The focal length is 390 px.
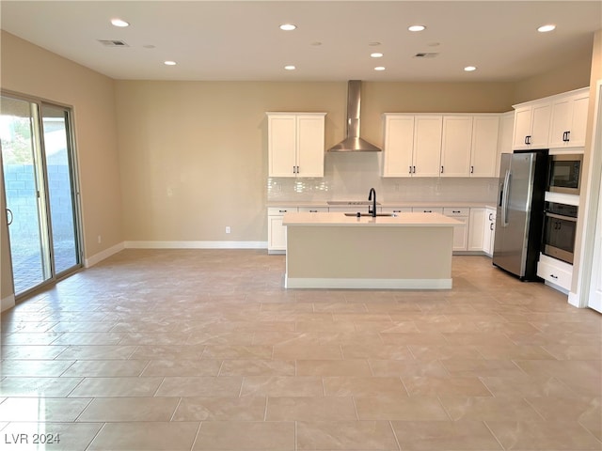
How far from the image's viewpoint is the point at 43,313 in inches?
163

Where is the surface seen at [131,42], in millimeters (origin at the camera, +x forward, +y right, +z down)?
(4664, -2019, -2175)

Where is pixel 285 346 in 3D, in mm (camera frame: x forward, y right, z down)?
(3430, -136, 1057)

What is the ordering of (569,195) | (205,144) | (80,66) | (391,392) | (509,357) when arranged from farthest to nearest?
1. (205,144)
2. (80,66)
3. (569,195)
4. (509,357)
5. (391,392)

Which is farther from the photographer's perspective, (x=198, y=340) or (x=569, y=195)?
(x=569, y=195)

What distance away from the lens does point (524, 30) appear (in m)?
4.10

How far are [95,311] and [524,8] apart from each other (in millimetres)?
5155

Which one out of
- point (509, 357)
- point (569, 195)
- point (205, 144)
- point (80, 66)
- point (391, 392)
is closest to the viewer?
point (391, 392)

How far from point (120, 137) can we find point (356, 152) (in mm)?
4249

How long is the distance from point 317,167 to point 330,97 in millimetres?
1304

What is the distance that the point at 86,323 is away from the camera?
3.89m

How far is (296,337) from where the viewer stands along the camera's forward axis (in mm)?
3590

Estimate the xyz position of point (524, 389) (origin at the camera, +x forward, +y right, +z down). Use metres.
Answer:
(2.79, 1.59, 1.17)

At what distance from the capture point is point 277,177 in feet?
23.0

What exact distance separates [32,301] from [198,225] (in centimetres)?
316

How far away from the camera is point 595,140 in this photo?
4125 millimetres

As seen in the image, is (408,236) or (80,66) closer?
(408,236)

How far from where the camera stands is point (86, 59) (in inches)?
216

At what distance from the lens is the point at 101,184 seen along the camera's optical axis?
21.1ft

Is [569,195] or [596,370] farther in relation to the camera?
[569,195]

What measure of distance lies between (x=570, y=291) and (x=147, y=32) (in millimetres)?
5585

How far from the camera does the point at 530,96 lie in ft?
21.3

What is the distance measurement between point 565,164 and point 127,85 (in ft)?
22.5
